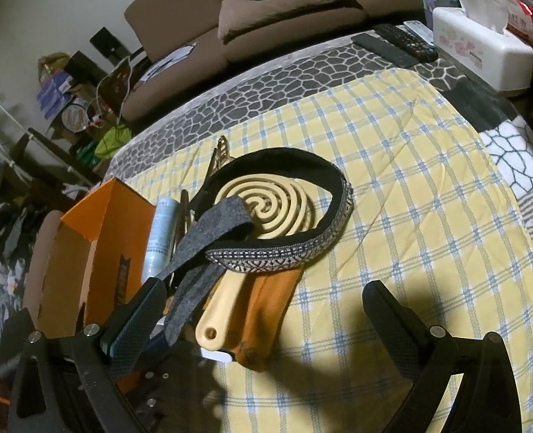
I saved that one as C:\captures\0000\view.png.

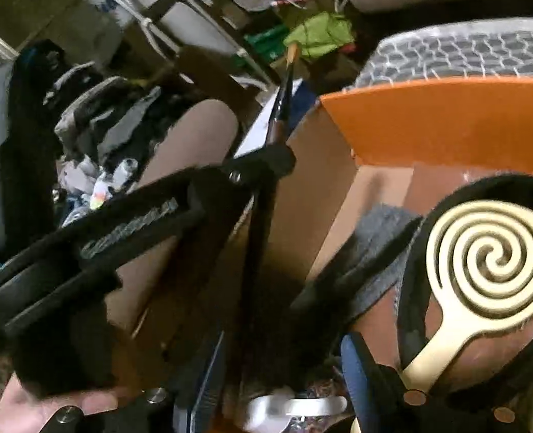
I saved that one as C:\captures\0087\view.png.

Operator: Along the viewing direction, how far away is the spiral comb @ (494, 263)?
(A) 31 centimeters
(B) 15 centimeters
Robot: (B)
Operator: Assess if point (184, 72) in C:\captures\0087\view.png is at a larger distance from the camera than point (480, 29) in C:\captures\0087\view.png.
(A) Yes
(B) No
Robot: (A)
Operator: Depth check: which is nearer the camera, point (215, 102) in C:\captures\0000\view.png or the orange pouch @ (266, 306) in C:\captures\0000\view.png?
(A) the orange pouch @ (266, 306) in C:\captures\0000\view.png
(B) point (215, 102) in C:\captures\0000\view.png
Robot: (A)
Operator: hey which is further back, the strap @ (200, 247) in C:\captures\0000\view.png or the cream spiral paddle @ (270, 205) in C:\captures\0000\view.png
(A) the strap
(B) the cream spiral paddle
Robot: (B)
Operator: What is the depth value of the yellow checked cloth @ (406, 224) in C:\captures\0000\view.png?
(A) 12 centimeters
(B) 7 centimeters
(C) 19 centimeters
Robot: (C)
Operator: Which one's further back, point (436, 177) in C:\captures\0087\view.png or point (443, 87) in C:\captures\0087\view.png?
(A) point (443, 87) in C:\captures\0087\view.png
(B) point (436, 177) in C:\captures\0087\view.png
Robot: (B)
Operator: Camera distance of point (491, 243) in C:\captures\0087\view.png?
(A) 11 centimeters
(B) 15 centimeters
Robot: (B)
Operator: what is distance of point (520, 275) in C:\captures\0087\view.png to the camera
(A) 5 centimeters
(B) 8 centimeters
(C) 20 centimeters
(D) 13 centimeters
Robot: (D)
